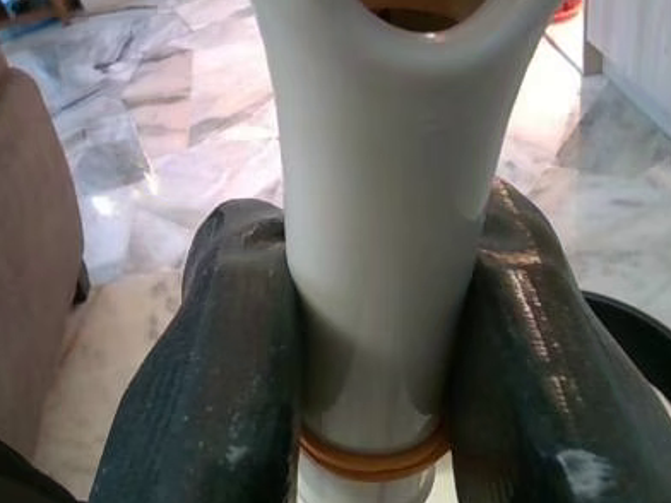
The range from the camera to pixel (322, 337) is 7.9 cm.
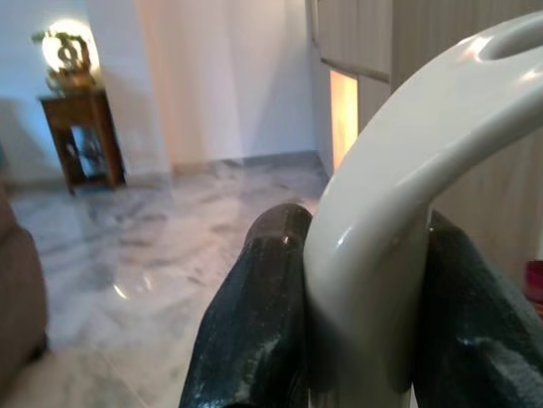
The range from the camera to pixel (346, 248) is 6.0 cm.
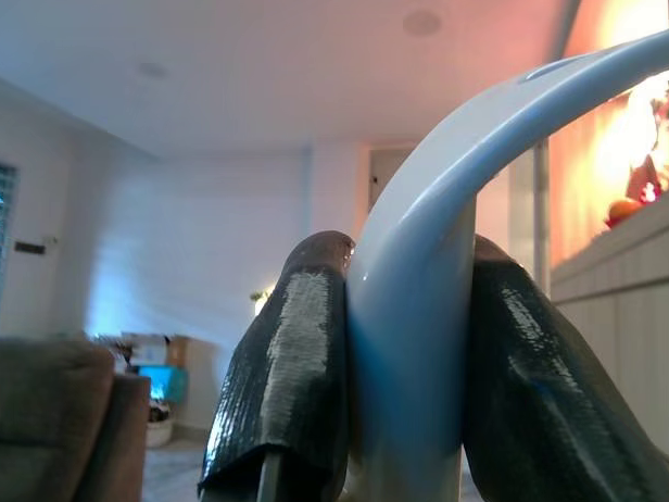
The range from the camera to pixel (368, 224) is 7.4 cm.
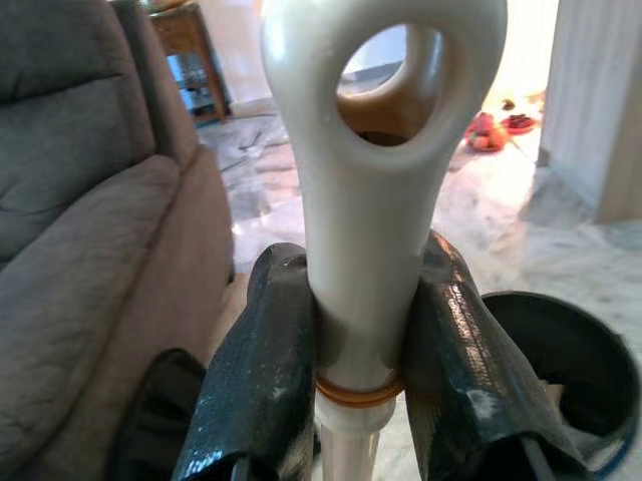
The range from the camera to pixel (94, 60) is 84.1 cm.
